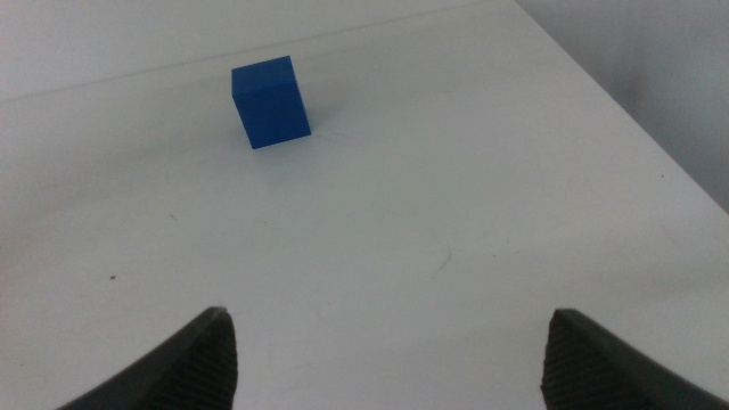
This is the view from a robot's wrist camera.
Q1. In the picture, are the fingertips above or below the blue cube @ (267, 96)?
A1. below

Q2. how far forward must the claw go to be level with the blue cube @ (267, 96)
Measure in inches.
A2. about 12 in

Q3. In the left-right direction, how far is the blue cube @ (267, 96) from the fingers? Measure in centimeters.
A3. left 8 cm

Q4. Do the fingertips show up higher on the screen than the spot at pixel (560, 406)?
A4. yes

